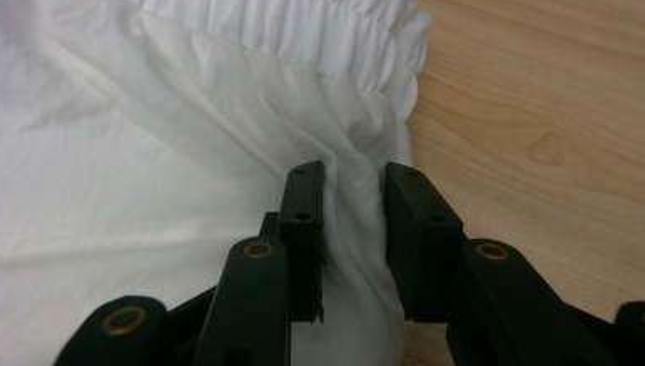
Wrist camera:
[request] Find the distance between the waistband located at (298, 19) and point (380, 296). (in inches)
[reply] 3.5 inches
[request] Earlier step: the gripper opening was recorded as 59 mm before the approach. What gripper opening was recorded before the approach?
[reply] The recorded gripper opening was 59 mm.
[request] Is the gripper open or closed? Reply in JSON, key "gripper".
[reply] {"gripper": "open"}
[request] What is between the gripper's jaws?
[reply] A fold of cloth
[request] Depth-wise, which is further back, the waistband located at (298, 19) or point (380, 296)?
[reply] The waistband located at (298, 19)
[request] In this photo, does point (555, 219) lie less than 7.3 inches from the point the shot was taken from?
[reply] Yes
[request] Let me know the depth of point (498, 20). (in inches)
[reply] 5.9 inches
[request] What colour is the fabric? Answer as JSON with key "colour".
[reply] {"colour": "white"}
